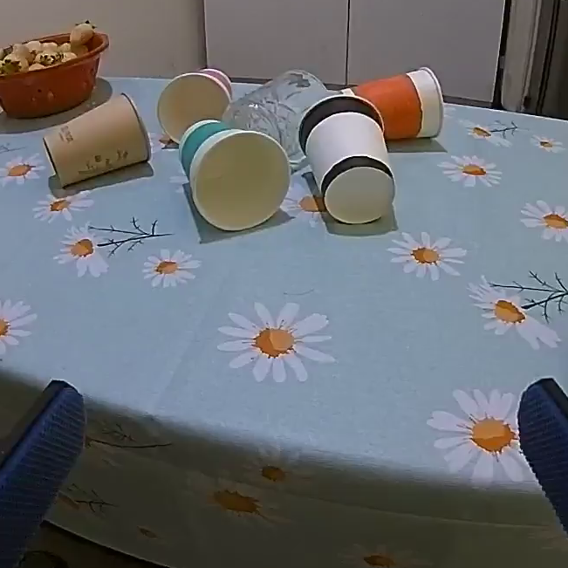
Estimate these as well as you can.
To pass between the black-banded white paper cup at x=340, y=130 and the teal-sleeved paper cup at x=239, y=169 without going around either, which side of the teal-sleeved paper cup at x=239, y=169 should the fingers skim past, right or left?
A) right
B) left
-> A
If the black-banded white paper cup at x=340, y=130 were pushed straight away from the teal-sleeved paper cup at x=239, y=169, which way would it move from the camera's view, left or right?
A) left
B) right
-> B
